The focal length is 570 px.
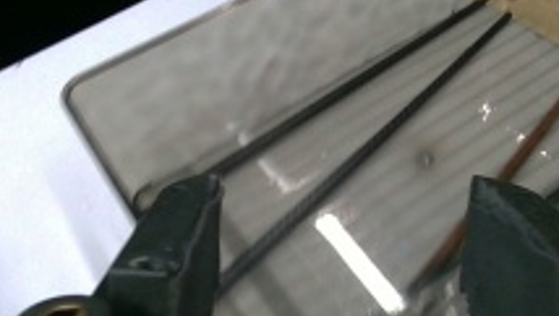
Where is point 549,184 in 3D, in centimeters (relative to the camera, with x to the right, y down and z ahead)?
(12.5, 1.2, 25.9)

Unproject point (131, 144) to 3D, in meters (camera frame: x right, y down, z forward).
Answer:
(-0.070, -0.006, 0.270)

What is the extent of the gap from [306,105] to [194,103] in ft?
0.213

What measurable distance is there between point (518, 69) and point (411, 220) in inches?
4.53

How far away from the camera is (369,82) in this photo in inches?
12.38

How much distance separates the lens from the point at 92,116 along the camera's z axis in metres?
0.246

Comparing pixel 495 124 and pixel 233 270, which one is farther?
pixel 495 124

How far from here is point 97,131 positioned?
0.252 m

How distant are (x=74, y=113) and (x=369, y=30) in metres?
0.167

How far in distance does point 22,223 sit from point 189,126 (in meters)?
0.099

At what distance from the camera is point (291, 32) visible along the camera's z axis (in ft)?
0.931

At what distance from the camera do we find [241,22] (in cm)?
26.4

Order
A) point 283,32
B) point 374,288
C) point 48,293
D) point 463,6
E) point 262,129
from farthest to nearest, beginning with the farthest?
point 463,6 > point 262,129 > point 283,32 > point 48,293 > point 374,288

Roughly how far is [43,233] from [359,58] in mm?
191

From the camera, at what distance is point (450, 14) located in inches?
13.49

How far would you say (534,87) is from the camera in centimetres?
29.8

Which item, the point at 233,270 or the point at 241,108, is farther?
the point at 241,108

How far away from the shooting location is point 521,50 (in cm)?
31.6

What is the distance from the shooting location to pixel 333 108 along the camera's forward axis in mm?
306

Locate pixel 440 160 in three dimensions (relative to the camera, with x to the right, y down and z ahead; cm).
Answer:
(7.8, 0.1, 27.6)

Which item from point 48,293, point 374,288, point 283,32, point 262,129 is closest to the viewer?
point 374,288

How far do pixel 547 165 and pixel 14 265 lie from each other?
0.259 m

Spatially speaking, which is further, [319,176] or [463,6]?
[463,6]
